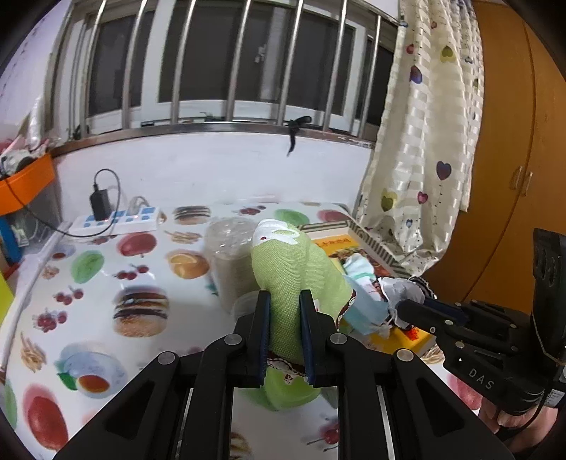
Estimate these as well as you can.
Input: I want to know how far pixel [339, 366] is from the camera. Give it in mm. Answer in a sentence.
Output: Pixel [339, 366] is at a depth of 68 mm.
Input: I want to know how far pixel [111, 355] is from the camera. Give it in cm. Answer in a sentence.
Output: In camera coordinates, pixel [111, 355] has a depth of 18.6 cm.
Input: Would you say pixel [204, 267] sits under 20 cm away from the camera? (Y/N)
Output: N
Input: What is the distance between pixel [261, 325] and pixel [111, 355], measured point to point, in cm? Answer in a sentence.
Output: The direct distance between pixel [261, 325] and pixel [111, 355] works out to 25.7 cm.
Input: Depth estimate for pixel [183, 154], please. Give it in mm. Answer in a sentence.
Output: The distance between the lens and pixel [183, 154] is 485 mm.
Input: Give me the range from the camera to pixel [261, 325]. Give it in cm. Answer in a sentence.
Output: The range from the camera to pixel [261, 325] is 8.9 cm.
